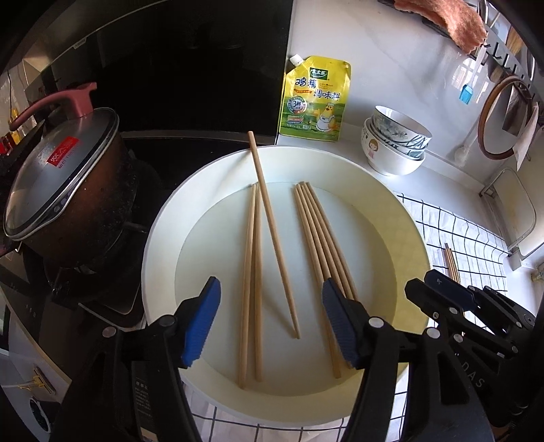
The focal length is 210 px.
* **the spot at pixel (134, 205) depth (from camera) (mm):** 210
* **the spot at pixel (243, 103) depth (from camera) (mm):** 315
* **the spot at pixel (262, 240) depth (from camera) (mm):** 237
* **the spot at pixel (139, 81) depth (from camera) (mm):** 268
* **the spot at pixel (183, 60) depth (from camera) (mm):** 242
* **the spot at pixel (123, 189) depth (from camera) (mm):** 182
